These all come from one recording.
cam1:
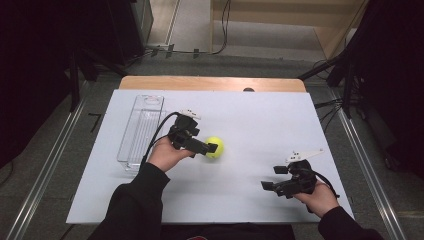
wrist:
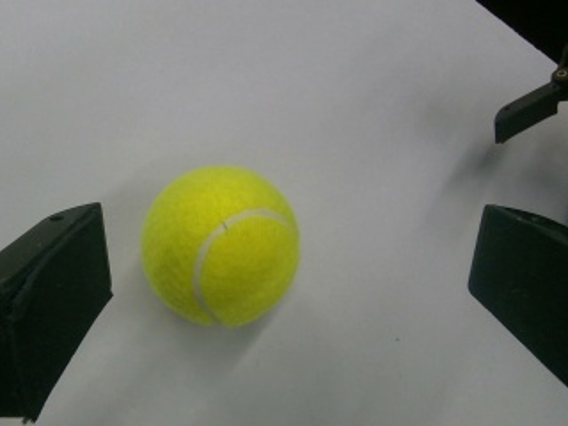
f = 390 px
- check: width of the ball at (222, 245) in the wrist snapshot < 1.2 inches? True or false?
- False
